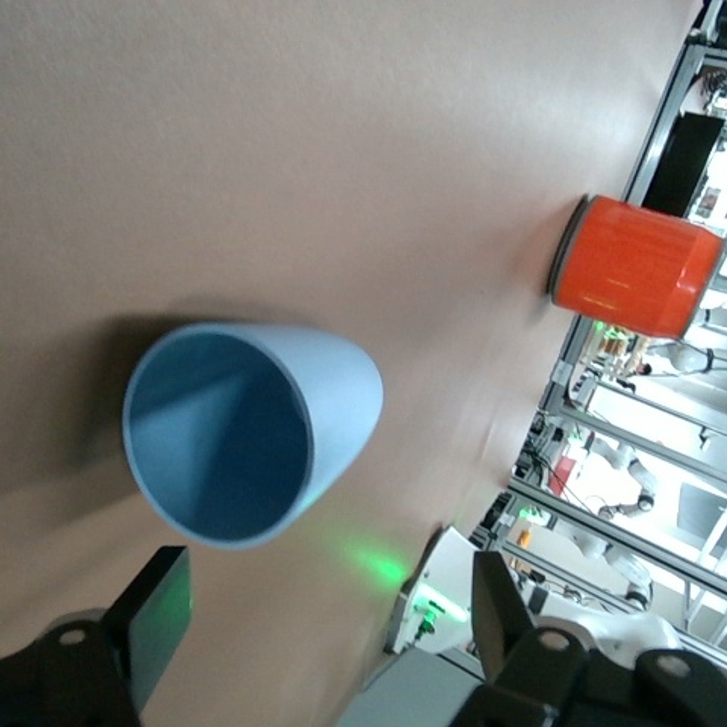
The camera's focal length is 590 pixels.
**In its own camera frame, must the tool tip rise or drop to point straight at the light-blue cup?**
Up

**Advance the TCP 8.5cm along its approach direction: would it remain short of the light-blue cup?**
Yes

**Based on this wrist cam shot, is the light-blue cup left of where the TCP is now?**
Yes

